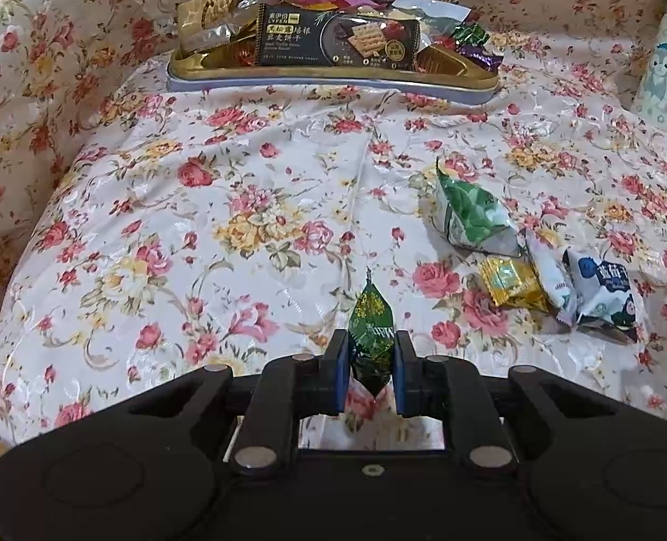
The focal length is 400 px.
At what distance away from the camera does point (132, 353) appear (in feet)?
0.630

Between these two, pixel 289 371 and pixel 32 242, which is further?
pixel 32 242

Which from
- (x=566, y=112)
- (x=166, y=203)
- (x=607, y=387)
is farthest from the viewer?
(x=566, y=112)

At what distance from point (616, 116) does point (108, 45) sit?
0.525m

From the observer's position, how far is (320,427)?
17.8 cm

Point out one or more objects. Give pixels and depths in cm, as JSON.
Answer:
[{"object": "dark green candy", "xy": [371, 326], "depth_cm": 14.0}, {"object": "blueberry packet", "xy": [604, 291], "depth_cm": 19.1}, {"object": "yellow candy", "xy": [513, 283], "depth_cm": 19.8}, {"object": "green-white packet", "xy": [470, 214], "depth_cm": 21.5}, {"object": "gold tray", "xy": [317, 78], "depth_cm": 29.5}, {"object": "black biscuit pack", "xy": [339, 40], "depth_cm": 28.7}]

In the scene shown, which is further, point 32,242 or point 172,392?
point 32,242

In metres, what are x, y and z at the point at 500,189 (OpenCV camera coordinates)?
(0.121, -0.058, 0.267)

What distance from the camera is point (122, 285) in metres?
0.213

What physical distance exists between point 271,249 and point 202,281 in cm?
4.5

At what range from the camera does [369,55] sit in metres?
0.291

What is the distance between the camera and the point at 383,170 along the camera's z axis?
0.876ft

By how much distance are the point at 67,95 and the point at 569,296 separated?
40.6 cm

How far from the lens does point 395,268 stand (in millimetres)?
228

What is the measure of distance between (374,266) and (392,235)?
0.027 m

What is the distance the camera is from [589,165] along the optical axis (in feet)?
0.953

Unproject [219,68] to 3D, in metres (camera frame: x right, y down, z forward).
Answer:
(-0.101, -0.169, 0.299)

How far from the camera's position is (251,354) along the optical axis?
197mm
